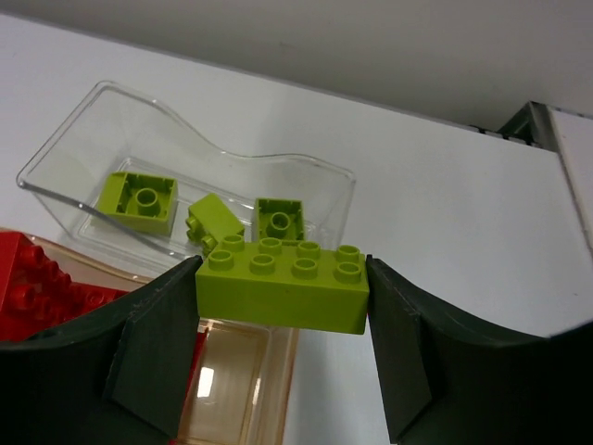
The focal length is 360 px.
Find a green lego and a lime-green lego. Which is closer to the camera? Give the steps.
Green lego: at (279, 220), depth: about 24.1 cm
Lime-green lego: at (306, 286), depth: about 12.7 cm
Comparison: 12.7 < 24.1
Closer to the camera: lime-green lego
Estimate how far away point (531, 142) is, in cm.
39.6
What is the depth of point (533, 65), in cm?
35.3
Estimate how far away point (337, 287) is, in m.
0.13
